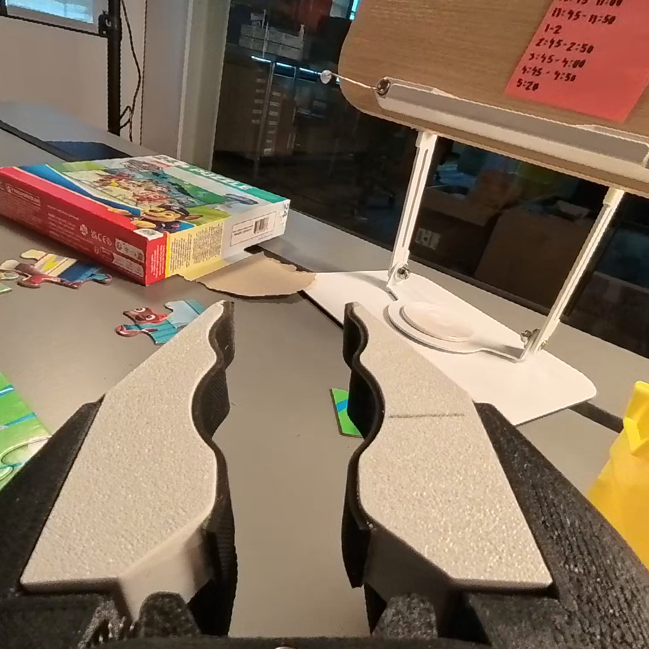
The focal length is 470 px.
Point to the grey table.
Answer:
[92,346]

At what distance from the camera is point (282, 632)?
0.527 ft

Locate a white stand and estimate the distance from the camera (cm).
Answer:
(490, 352), 39.3 cm

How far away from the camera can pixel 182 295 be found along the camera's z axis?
1.187ft

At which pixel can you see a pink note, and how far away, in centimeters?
[606,40], 30.3 centimeters

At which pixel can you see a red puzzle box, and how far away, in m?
(135, 211), 0.381 m

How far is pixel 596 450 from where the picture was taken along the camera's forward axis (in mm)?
314

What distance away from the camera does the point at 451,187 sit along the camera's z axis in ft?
11.301

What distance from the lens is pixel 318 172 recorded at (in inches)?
171.99

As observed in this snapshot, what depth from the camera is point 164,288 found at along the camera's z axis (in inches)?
14.29

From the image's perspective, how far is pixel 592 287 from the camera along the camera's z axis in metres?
3.242

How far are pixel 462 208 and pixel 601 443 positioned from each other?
277.7 centimetres

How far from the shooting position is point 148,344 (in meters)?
0.294

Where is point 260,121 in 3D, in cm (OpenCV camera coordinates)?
(-53.0, -158.6, 379.4)

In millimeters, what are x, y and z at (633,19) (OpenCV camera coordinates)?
(175, -174, 296)
